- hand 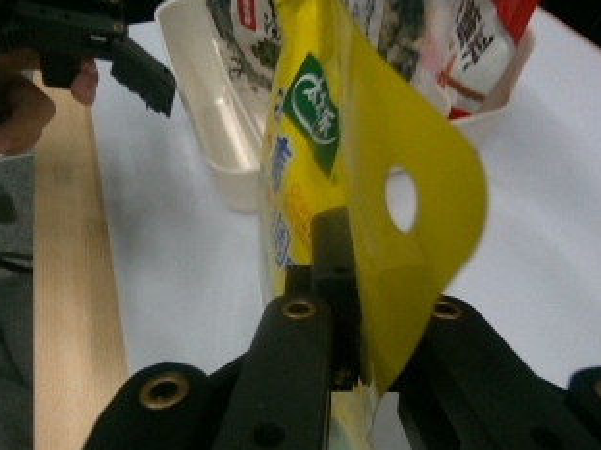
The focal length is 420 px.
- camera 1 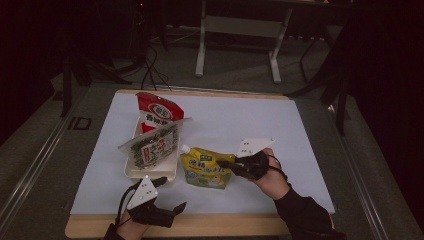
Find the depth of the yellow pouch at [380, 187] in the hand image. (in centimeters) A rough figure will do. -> 6 cm.
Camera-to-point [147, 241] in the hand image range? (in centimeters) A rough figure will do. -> 28 cm.
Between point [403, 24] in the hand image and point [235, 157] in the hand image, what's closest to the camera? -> Point [403, 24] in the hand image.
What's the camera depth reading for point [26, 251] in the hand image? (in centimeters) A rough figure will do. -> 106 cm.
